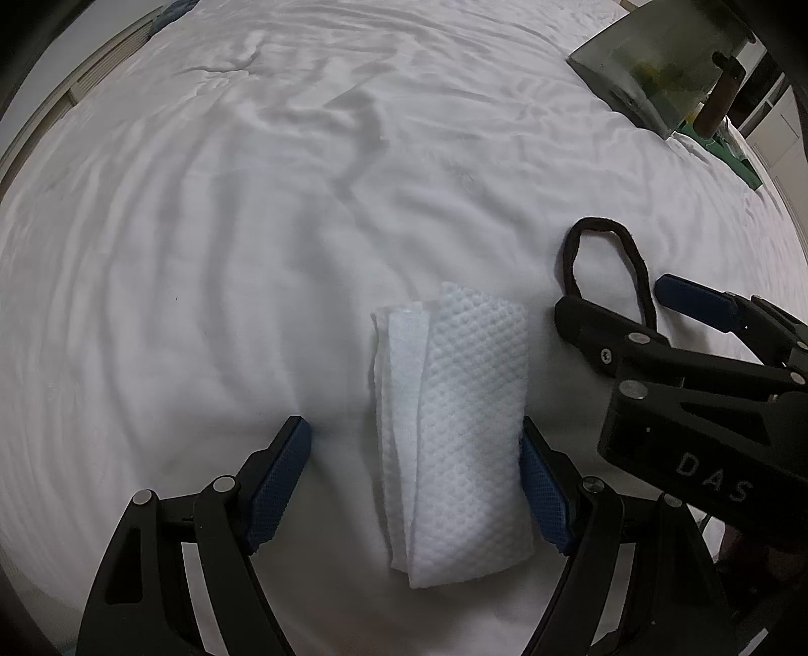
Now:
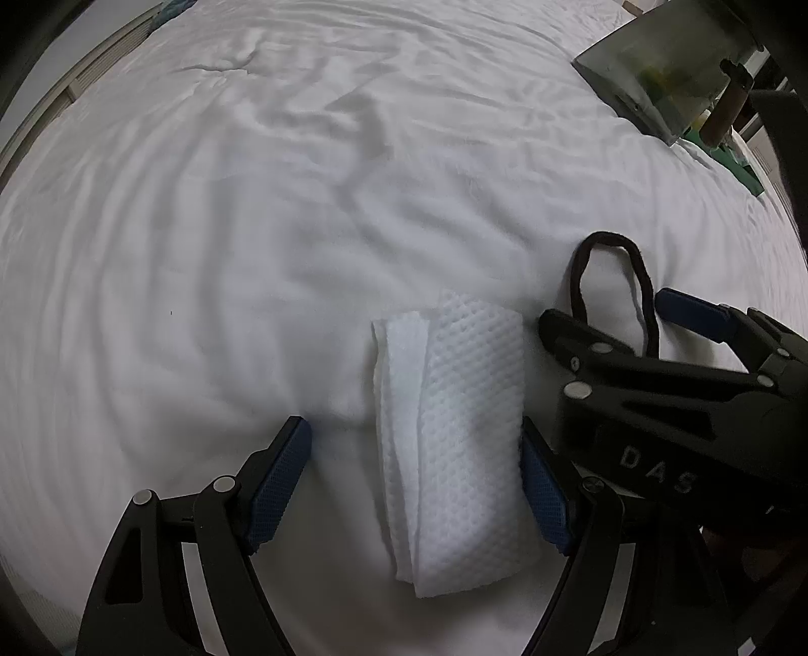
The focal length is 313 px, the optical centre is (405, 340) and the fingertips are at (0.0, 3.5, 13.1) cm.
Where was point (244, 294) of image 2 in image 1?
[247, 282]
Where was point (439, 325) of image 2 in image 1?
[440, 317]
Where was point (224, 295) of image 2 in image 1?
[228, 283]
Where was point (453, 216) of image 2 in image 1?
[447, 206]
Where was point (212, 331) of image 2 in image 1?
[215, 317]
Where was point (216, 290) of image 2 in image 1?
[221, 278]
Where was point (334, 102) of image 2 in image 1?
[333, 100]
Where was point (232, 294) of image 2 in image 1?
[235, 281]
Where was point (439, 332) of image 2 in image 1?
[440, 325]
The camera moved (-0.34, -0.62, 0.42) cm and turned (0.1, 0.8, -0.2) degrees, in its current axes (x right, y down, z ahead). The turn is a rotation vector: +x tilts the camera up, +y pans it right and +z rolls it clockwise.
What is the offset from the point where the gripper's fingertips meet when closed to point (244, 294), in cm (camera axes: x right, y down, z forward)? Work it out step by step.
Same point in image 1: (247, 282)
Lens distortion: too large to triangulate
Depth by eye ≈ 11.7 cm
Right of the camera ≈ -6.7 cm
Down from the camera ≈ -1.9 cm
From the fingertips = (right, down, depth) - fingertips = (-6.7, -1.9, 11.7) - (0.0, 3.5, 13.1) = (-6.7, -5.4, -1.4) cm
Between the fingers? no
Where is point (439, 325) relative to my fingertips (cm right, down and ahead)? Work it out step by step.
Same point in image 1: (440, 317)
Lens distortion: small
Corrected for the turn = (440, 317) rotated by (-0.1, -0.8, 0.2) degrees = (436, 318)
Parallax in y = 318 - 325 = -7 px, too small to triangulate
Depth by eye ≈ 11.3 cm
Right of the camera = (x - centre x) × depth / focal length = (439 - 405) × 11.3 / 313 = 1.2 cm
Down from the camera = (y - centre y) × depth / focal length = (325 - 340) × 11.3 / 313 = -0.5 cm
From the fingertips = (right, down, depth) - fingertips = (1.2, -0.5, 11.3) - (0.0, 3.5, 13.1) = (1.2, -4.0, -1.8) cm
Between the fingers? no
